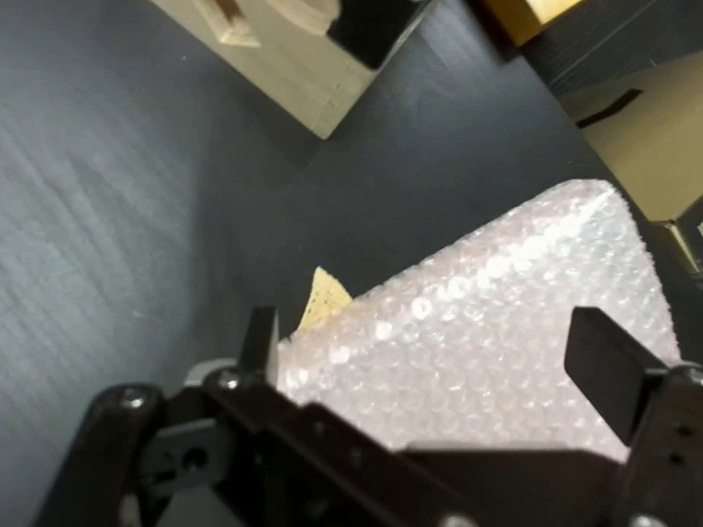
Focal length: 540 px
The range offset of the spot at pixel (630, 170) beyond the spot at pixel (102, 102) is 252 millimeters.
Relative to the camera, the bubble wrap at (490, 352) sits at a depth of 296 millimeters.
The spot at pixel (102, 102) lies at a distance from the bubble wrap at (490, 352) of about 242 millimeters.
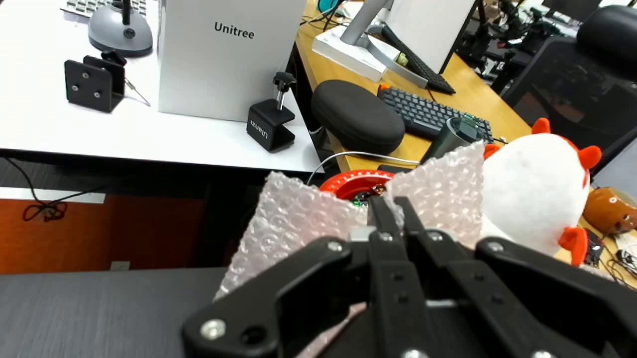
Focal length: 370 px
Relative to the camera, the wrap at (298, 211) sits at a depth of 196 millimeters.
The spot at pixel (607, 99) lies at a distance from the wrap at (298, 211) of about 1546 millimeters.
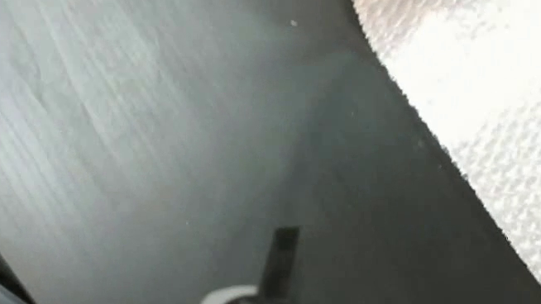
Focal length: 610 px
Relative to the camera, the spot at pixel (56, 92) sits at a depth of 402 millimeters.
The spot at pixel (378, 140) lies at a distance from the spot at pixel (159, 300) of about 181 millimeters.
